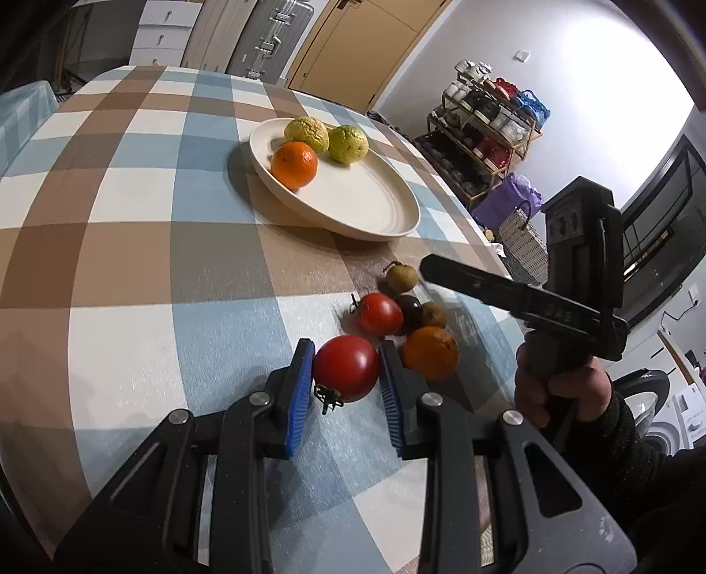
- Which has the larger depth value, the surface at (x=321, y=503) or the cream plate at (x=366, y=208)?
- My answer is the cream plate at (x=366, y=208).
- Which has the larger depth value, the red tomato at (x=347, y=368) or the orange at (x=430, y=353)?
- My answer is the orange.
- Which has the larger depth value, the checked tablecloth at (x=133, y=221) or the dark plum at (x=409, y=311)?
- My answer is the dark plum.
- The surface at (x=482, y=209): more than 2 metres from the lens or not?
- No.
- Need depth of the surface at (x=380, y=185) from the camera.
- About 331 millimetres from the camera.
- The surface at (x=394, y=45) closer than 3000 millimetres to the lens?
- Yes.
